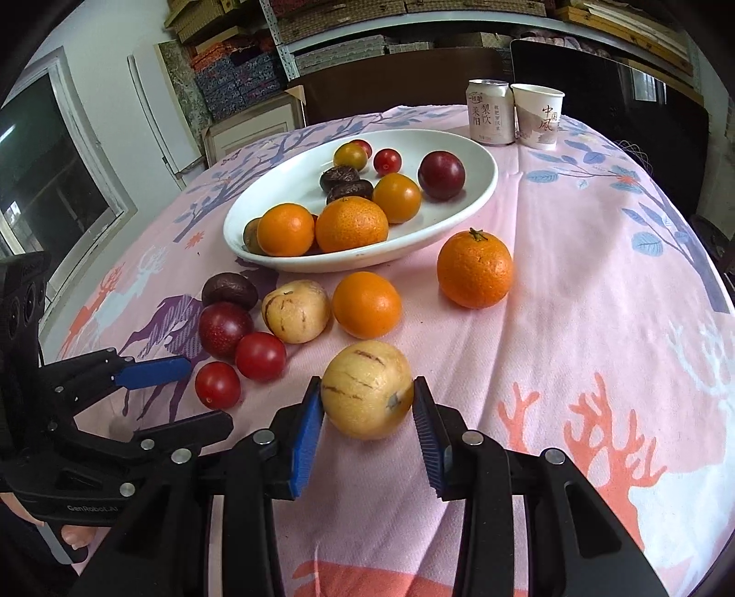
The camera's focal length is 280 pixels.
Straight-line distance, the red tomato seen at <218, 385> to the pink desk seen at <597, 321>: 0.22 m.
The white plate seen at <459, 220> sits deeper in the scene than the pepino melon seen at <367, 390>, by 0.06 m.
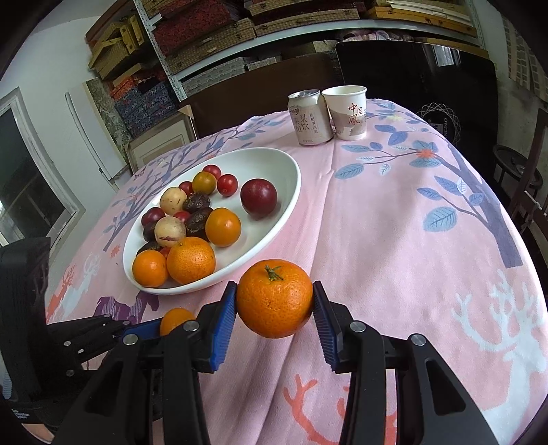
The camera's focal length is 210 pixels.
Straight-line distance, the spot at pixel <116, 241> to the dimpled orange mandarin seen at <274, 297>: 0.40 m.
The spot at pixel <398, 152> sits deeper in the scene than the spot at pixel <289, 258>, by 0.05 m.
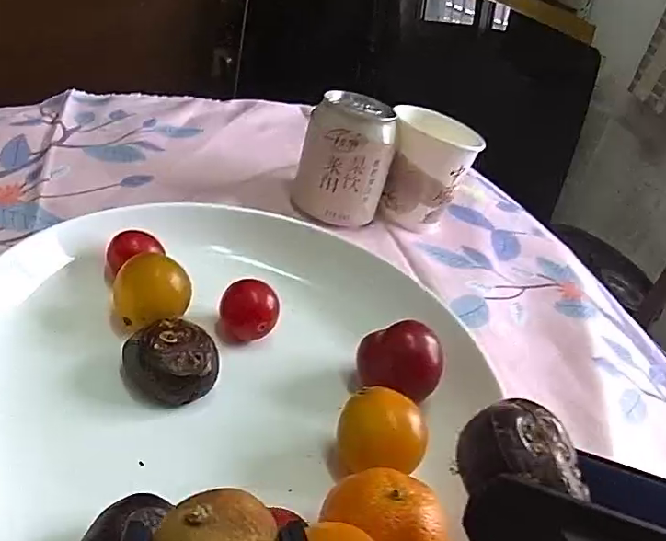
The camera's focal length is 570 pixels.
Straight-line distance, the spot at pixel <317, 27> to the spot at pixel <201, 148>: 0.70 m.
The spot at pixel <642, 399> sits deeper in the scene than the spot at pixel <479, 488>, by 0.23 m.
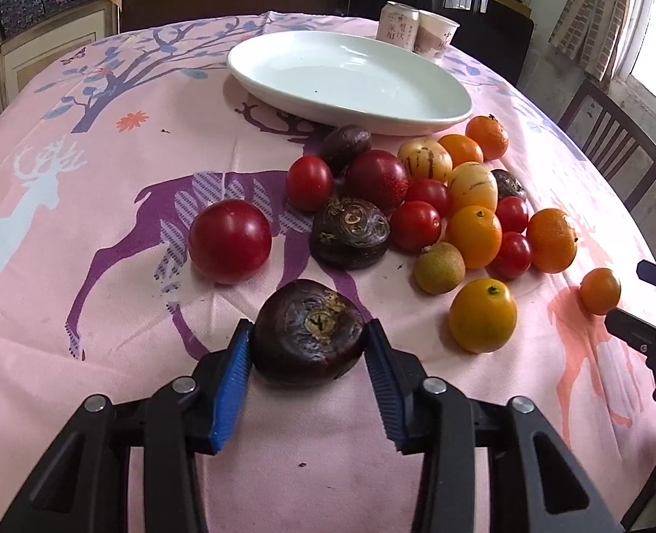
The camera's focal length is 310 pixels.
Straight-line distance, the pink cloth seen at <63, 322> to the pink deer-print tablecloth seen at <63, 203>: 0.10 m.
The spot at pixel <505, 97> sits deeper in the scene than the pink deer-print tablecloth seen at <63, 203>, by 0.21 m.
